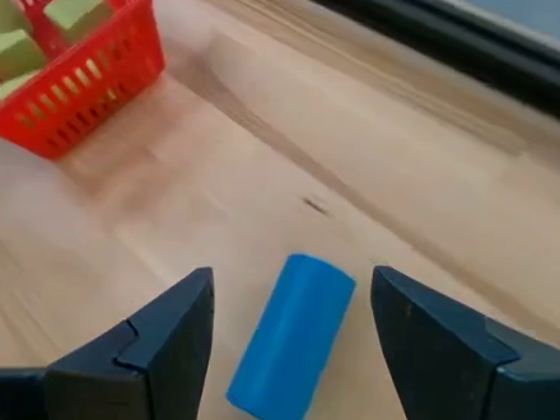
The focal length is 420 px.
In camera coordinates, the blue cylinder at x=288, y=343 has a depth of 15.8 cm.
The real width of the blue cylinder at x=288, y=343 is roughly 3.1 cm.
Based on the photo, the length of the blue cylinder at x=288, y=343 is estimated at 6.3 cm.
